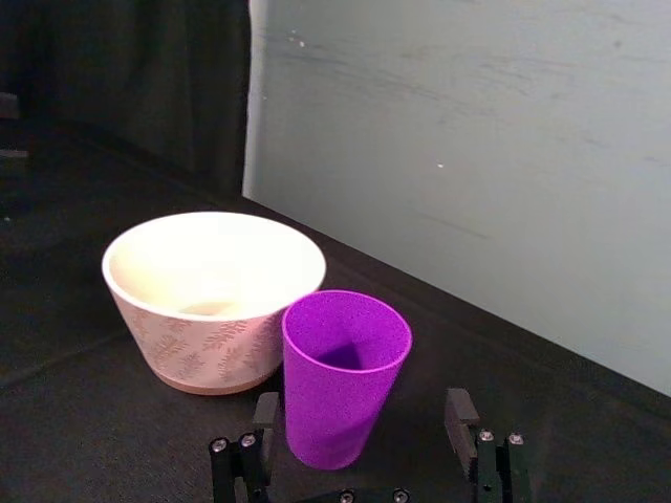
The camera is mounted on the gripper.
Distance from camera to the point at [479, 409]: does it exceed 40cm?
A: No
B: Yes
A

Give the depth of the point at [17, 243] relative to the camera.
A: 14.6cm
B: 58.4cm
C: 36.7cm
D: 23.1cm
C

How far does the point at [150, 365] lie from the point of view of this shot?
A: 44.1cm
B: 24.2cm
B

